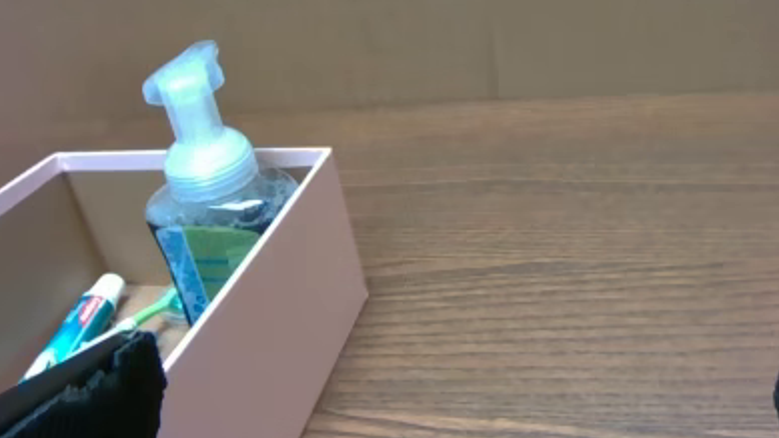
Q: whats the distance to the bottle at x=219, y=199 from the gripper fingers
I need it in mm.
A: 246 millimetres
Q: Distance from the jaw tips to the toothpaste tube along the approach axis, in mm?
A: 230 millimetres
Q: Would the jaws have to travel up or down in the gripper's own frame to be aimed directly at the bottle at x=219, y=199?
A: down
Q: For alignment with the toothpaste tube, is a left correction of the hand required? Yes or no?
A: yes
